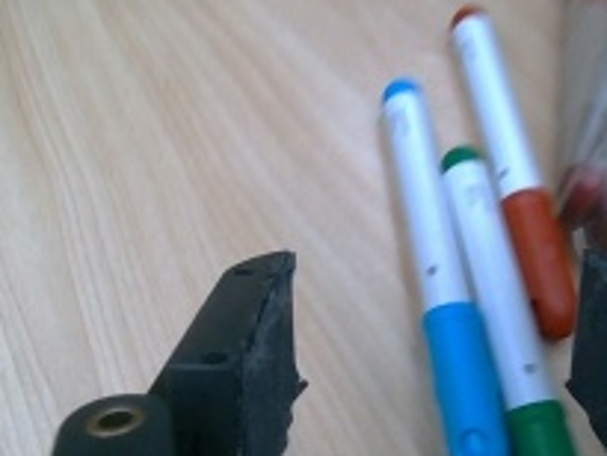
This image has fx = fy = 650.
distance from the spot at pixel (481, 291) to the red-capped marker at (510, 164) is roughly 1.9 in
Between the spot at pixel (507, 262) and the blue-capped marker at (436, 282), the distance is 0.9 in.
From the lens, the blue-capped marker at (436, 282) is about 7.2 in away.
The spot at pixel (4, 214) has a depth from the camera of 8.4 in.
From the viewpoint of this photo, the red-capped marker at (510, 164) is 8.0 in away.
From the look of it, the spot at pixel (510, 244) is 7.5 in from the camera.
From the viewpoint of this photo, the spot at pixel (442, 256) is 7.3 in away.
From where the picture was taken, the spot at pixel (575, 267) is about 7.8 in away.
